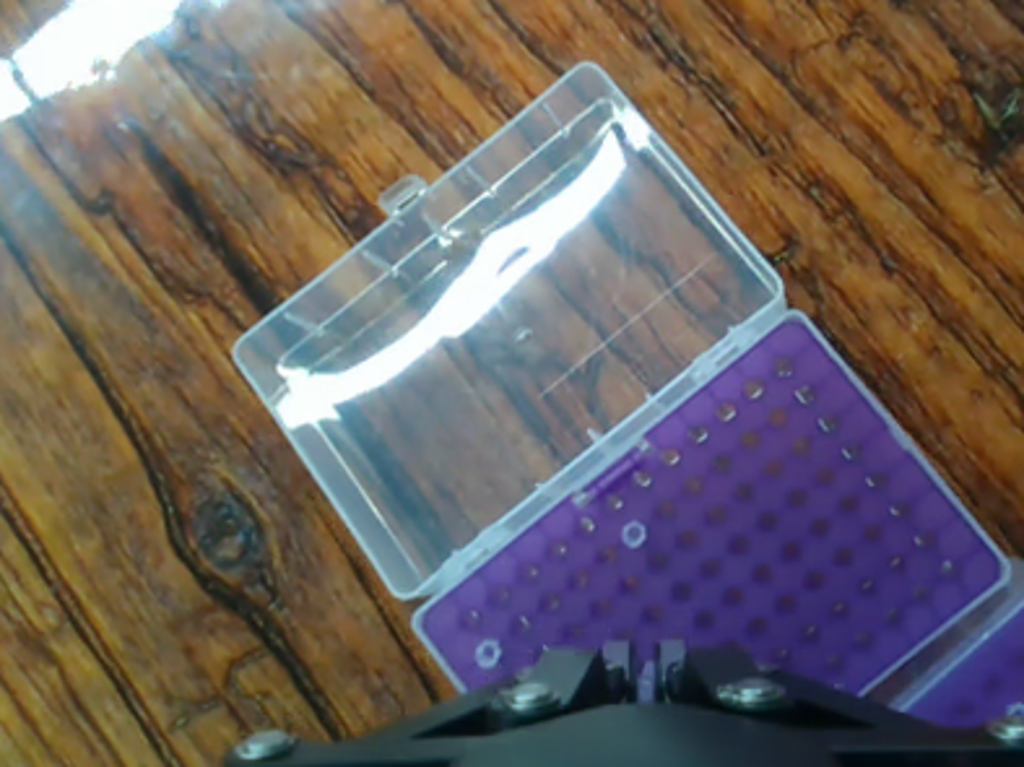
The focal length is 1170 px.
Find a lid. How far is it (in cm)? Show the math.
Position in the image: (557, 274)
Opposite edges: (312, 471), (690, 178)
Size in pixels = √((690 - 312)² + (471 - 178)²) = 478 px
Actual size ≈ 13.5 cm
Distance from the camera = focal length · actual size / size in pixels = 1170 · 13.5 / 478 = 33.0 cm
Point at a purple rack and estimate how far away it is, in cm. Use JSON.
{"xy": [775, 536], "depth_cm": 28.1}
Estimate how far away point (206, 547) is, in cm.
33.5
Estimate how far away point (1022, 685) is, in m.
0.274
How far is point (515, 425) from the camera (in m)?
0.331
